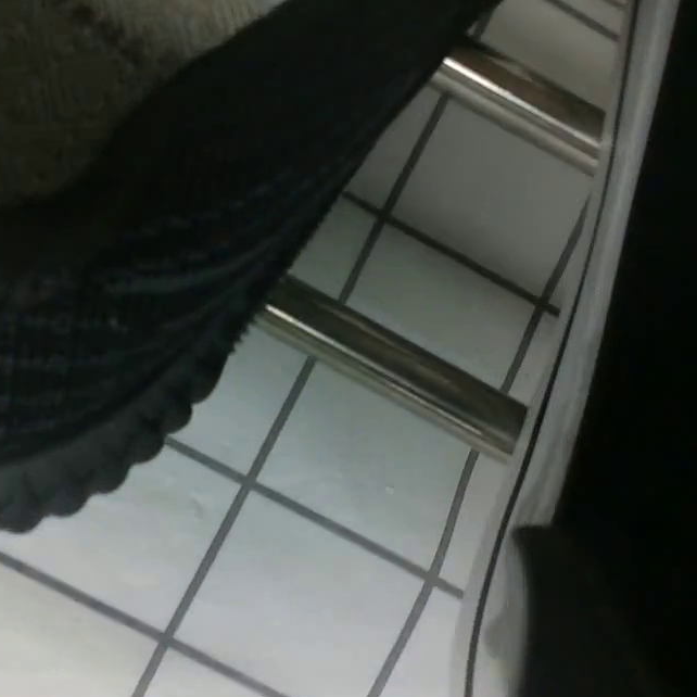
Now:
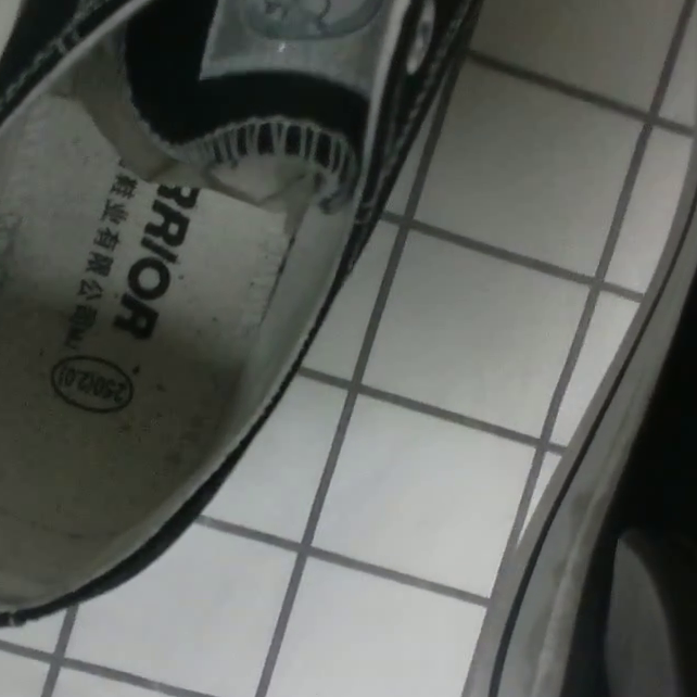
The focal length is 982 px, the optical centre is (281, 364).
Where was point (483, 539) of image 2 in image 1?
out of view
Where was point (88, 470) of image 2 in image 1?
out of view
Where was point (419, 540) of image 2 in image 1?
out of view
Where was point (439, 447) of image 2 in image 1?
out of view
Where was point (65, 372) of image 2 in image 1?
out of view
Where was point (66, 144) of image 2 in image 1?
out of view
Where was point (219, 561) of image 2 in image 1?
out of view
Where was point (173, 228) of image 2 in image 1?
out of view
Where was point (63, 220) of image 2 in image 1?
out of view
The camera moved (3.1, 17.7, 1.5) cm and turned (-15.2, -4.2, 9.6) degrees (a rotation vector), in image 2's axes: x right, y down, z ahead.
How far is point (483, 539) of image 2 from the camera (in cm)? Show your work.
In image 1: out of view, so can't triangulate
Depth by eye: about 23.5 cm
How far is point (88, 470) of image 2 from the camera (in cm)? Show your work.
In image 1: out of view, so can't triangulate
Depth by eye: about 21.1 cm
